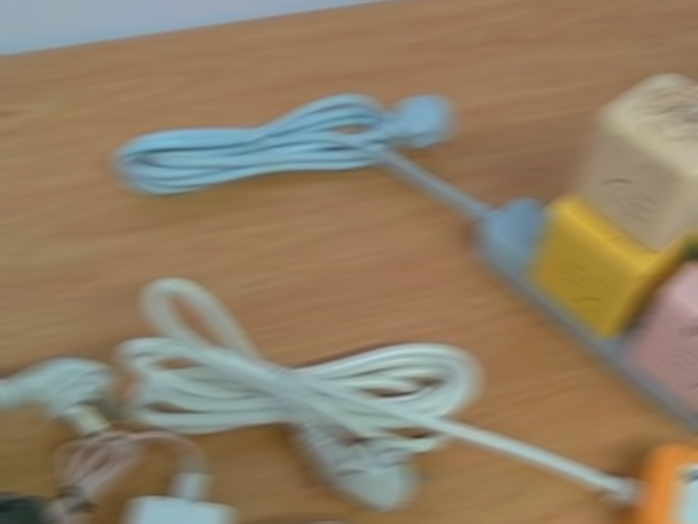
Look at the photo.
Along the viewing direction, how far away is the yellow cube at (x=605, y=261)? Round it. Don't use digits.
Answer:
Thirty-seven centimetres
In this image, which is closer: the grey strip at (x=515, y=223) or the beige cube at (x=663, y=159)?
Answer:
The beige cube
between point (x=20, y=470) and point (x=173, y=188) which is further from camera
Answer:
Point (x=173, y=188)
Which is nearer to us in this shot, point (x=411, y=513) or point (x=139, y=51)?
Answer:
Point (x=411, y=513)
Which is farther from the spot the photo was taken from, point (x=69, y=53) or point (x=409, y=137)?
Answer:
Point (x=69, y=53)
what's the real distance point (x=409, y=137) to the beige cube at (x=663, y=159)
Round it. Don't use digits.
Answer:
Twenty-one centimetres
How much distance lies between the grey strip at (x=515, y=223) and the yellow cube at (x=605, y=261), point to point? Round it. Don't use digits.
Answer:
Nine centimetres
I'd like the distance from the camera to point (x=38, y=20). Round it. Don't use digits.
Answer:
Fifty-seven centimetres
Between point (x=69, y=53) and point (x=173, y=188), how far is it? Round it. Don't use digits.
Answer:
Seventeen centimetres
